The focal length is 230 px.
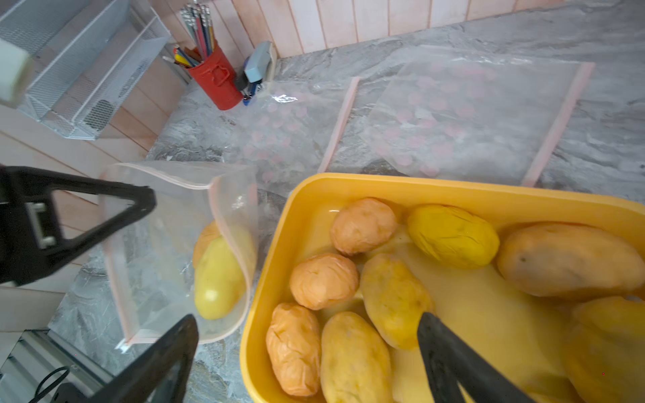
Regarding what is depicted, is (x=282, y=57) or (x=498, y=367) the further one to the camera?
(x=282, y=57)

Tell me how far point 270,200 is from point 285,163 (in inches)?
3.05

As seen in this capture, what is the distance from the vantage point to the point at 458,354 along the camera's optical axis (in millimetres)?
71

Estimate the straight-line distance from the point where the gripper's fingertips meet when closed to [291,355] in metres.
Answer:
0.174

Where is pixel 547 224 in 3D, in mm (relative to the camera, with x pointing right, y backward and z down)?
(235, -222, 24)

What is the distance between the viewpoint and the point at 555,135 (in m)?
0.293

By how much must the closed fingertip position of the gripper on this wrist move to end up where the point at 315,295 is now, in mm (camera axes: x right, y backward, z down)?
(6, -159, 51)

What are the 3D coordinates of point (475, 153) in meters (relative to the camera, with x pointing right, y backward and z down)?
(0.236, -0.320, -0.060)

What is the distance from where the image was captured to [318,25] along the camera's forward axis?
1.730 ft

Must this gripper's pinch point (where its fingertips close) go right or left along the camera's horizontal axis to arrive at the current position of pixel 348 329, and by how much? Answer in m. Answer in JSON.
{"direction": "right", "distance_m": 0.040}

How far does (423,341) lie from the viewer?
0.300 ft

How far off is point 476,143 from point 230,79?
1.724ft

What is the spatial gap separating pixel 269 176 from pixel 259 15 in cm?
38.9

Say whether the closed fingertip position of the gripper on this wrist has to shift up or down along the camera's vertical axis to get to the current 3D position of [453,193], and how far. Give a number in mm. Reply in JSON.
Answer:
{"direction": "up", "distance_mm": 56}

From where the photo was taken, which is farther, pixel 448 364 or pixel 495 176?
pixel 495 176

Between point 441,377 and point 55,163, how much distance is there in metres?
0.771

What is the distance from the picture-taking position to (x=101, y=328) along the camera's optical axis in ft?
1.370

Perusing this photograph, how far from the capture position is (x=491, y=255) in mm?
232

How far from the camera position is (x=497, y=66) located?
0.369 metres

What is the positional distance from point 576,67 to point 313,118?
0.403 meters

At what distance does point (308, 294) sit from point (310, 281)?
0.53 inches

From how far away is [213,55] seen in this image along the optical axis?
0.500 m

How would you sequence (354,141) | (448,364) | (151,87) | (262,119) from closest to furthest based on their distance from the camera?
1. (448,364)
2. (354,141)
3. (262,119)
4. (151,87)

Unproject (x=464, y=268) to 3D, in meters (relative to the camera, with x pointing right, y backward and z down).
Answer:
(0.169, -0.245, 0.071)

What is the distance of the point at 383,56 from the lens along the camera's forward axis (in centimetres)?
47.8

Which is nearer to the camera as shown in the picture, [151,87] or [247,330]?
[247,330]

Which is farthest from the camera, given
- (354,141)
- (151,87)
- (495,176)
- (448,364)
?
(151,87)
